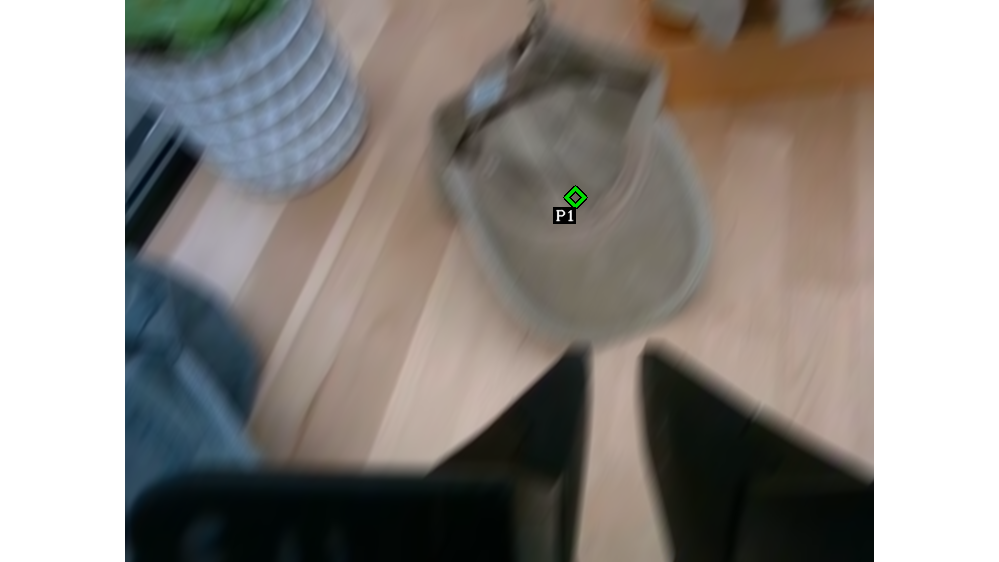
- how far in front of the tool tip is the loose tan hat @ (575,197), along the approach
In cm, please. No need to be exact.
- It's 28 centimetres.
